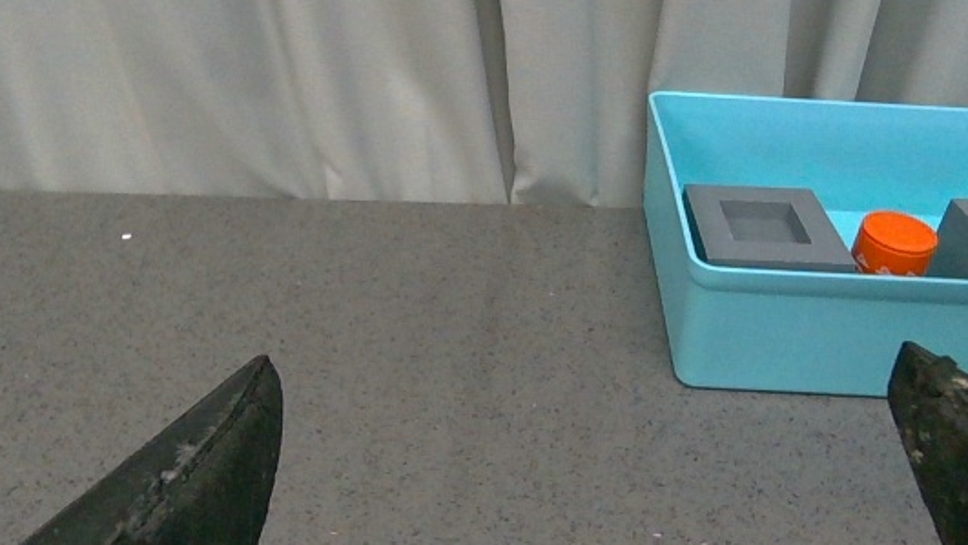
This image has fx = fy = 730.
What's the distance between the gripper's fingertips and the orange cylinder at (895, 243)? I need it in centimeters.
44.7

How far is the box at (746, 329) from where the fingertips are? I need it in centimeters.
34.9

